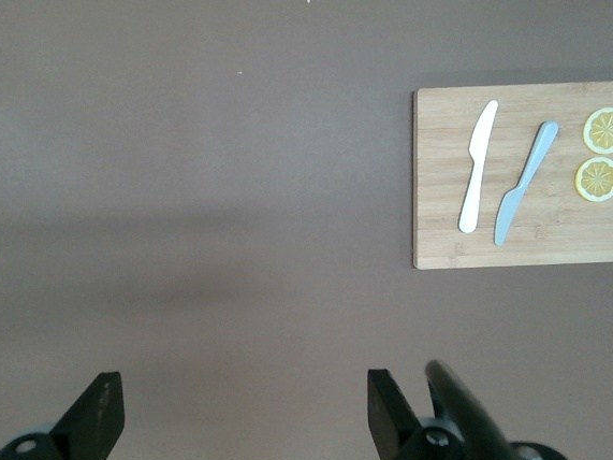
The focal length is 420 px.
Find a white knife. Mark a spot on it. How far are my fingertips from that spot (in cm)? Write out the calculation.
Where the fingertips would meet: at (244, 376), depth ≈ 16.4 cm
White knife: at (482, 129), depth ≈ 54.0 cm
Forward = object depth − fingertip depth = 54.0 − 16.4 = 37.6 cm
Right of the fingertips ≈ 28.6 cm
Down from the fingertips ≈ -18.5 cm
Distance = √(forward² + right² + down²) = √(37.6² + 28.6² + (-18.5)²) = 50.7 cm
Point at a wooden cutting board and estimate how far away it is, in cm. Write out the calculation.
Pixel: (559, 228)
Opposite edges: (510, 86), (515, 264)
Apparent size = √((515 − 510)² + (264 − 86)²) = 178 px
True size ≈ 23.7 cm
Distance from the camera = focal length × true size ÷ apparent size = 420 × 23.7 ÷ 178 = 55.9 cm
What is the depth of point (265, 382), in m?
0.596
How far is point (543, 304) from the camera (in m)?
0.583
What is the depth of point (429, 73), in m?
0.544
